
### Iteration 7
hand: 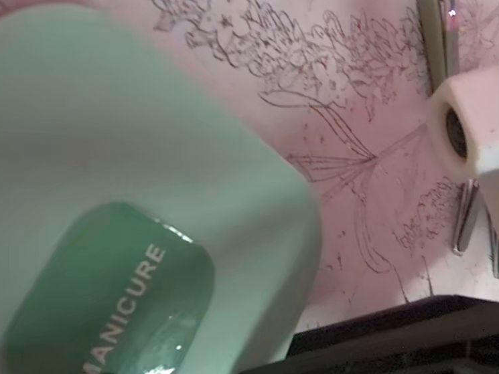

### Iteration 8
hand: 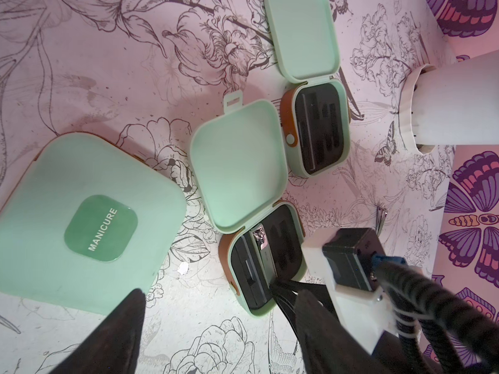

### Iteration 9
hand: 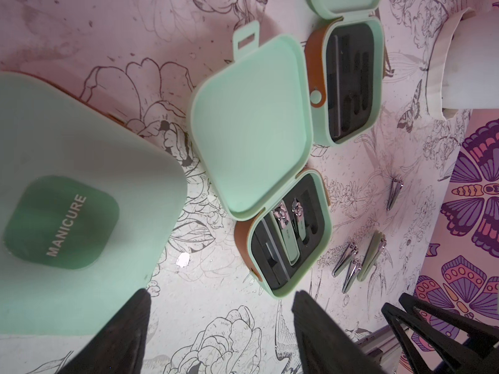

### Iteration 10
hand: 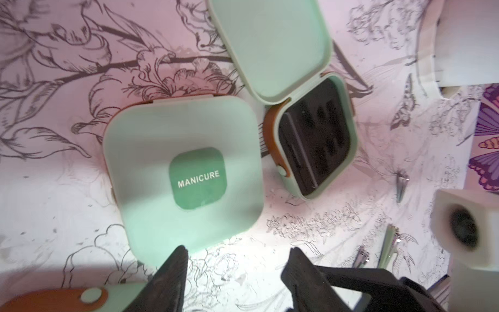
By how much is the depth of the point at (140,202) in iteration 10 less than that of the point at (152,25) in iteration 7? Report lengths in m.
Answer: 0.022 meters
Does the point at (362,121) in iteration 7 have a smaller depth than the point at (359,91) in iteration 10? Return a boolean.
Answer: true
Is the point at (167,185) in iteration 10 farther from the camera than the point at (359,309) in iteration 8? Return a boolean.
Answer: false
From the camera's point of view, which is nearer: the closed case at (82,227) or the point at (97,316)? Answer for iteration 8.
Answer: the closed case at (82,227)
